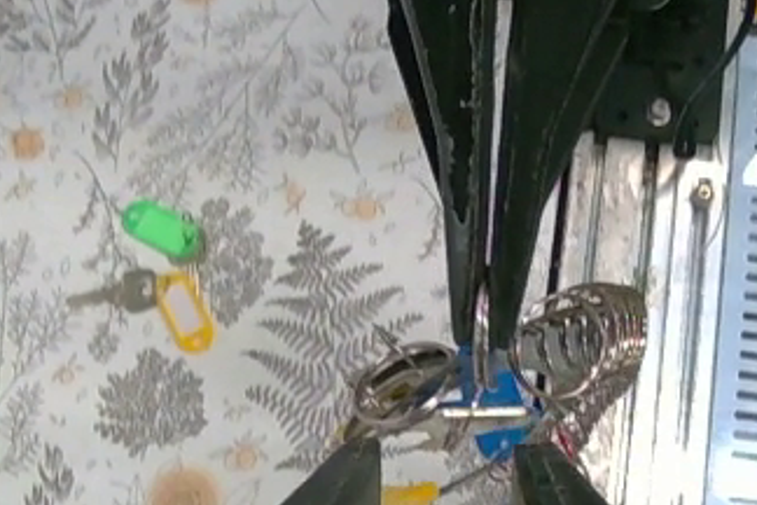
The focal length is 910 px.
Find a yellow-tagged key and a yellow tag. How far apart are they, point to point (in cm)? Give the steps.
Yellow-tagged key: pixel (178, 295), depth ≈ 51.4 cm
Yellow tag: pixel (405, 501), depth ≈ 48.4 cm
Difference across the image ≈ 17.1 cm
Depth difference = 51.4 − 48.4 = 3.0 cm
Distance = √(difference across the image² + depth difference²) = √(17.1² + 3.0²) = 17.4 cm
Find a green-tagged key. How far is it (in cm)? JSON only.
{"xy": [162, 227], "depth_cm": 51.7}
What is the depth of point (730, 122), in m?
0.53
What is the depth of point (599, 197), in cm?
51.8
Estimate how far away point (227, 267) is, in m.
0.52
